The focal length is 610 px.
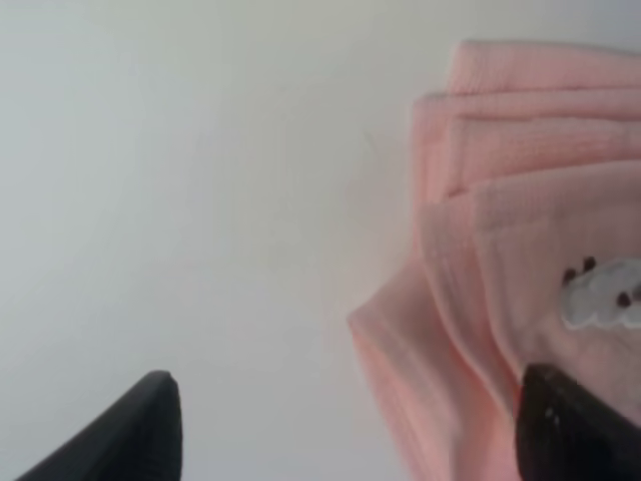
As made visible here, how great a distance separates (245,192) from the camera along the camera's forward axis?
18.7cm

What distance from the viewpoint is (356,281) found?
196mm

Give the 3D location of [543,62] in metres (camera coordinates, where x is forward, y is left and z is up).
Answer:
(0.177, -0.065, 0.050)

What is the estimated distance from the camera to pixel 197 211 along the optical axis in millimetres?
188

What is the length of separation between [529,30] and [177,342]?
0.14 meters

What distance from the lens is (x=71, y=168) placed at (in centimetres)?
18.3

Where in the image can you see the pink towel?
(521, 201)

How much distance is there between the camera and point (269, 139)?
0.597 feet

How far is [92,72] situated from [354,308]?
0.11m

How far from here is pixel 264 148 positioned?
0.18 meters

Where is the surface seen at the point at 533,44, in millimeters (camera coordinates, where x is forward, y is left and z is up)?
(175, -61, 55)

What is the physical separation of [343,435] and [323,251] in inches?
2.67

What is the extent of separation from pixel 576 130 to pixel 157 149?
0.12m

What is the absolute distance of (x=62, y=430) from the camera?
21.0 cm

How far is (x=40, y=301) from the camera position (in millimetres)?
195
